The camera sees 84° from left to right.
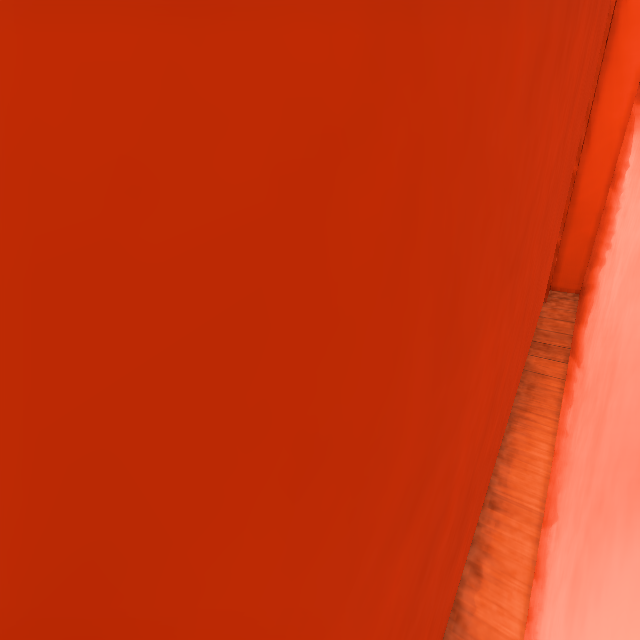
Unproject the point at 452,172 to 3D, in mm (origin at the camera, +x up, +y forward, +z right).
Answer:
(121, 290, 109)

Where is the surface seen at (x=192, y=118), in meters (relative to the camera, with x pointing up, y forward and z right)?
(0.055, 0.096, -0.035)

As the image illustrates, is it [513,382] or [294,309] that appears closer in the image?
[294,309]

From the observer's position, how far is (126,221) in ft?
0.287

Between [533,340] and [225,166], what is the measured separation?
300.3 centimetres

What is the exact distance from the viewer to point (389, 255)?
0.724 feet

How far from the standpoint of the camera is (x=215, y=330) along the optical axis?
0.118 metres

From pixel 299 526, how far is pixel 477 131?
1.158 feet

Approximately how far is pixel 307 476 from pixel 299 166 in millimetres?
155

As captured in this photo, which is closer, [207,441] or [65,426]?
[65,426]

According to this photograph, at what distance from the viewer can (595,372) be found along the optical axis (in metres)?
1.135

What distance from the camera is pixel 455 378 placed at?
0.480 metres

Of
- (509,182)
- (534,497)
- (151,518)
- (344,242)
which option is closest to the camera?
(151,518)

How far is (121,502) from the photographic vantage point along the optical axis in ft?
0.336

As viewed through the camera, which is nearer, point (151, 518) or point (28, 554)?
point (28, 554)

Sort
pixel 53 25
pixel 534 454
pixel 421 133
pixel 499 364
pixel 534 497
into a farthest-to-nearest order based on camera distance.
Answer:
pixel 534 454 > pixel 534 497 > pixel 499 364 > pixel 421 133 > pixel 53 25

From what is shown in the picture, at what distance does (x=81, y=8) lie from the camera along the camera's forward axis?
2.83 inches

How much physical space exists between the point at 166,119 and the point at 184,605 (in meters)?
0.165

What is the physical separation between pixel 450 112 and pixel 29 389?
0.961ft

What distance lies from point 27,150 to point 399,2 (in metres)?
0.184

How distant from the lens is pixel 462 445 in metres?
0.673

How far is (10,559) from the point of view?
8.2cm

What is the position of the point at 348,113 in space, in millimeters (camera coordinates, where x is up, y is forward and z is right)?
(91, 155, 13)
